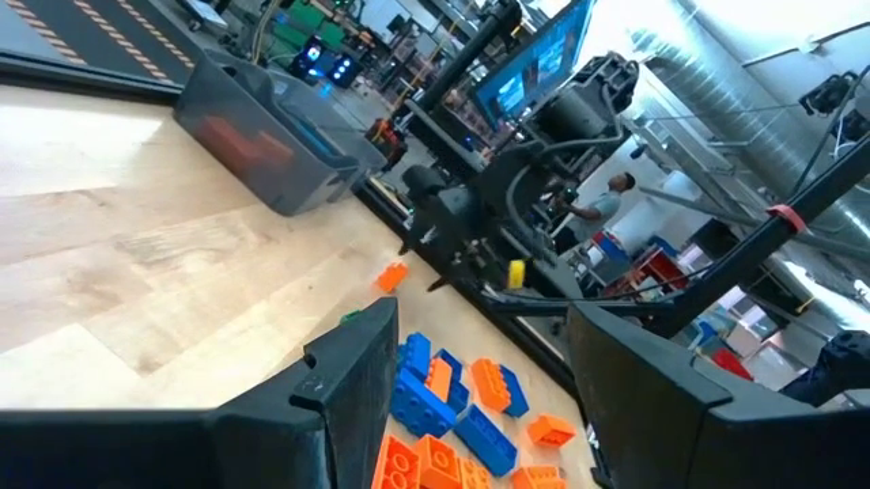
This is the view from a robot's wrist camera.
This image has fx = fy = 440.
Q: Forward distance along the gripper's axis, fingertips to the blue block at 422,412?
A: 8.0 in.
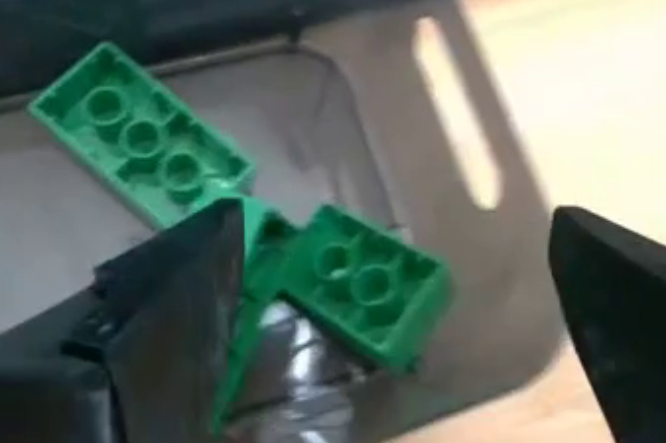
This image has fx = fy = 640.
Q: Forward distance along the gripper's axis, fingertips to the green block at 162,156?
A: 3.6 in.
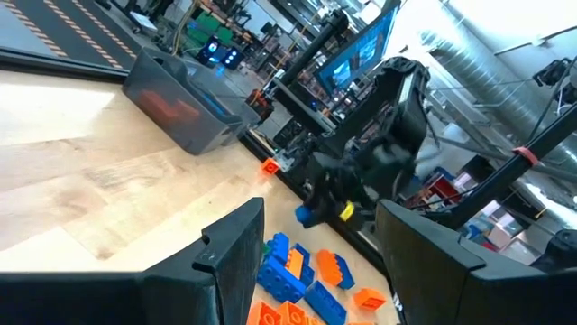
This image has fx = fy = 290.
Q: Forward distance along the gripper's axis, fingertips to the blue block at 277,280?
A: 7.9 in.
